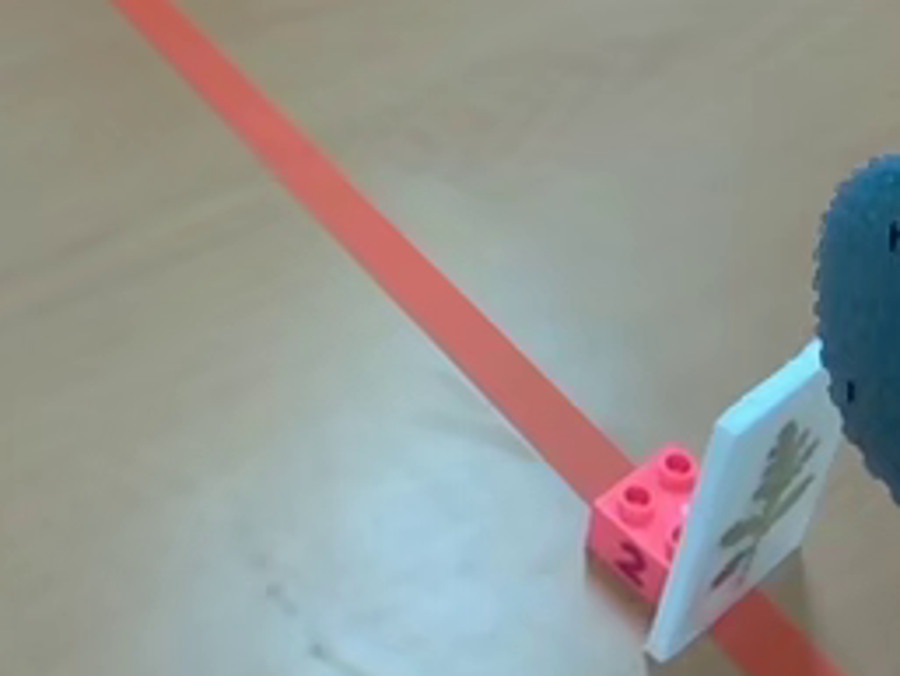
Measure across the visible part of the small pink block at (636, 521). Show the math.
Physical size ≈ 3.3 cm
Edge pixels: (621, 575), (655, 454)
Size in pixels = √((655 - 621)² + (575 - 454)²) = 126 px
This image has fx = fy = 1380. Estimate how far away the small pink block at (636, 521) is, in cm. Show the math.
Depth = focal length · physical size / size in pixels = 1380 · 3.3 / 126 = 36.1 cm
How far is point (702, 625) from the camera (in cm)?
34.7
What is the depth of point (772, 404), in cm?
29.1
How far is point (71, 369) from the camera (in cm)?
42.2
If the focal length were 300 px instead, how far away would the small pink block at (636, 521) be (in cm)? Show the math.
Depth = focal length · physical size / size in pixels = 300 · 3.3 / 126 = 7.9 cm
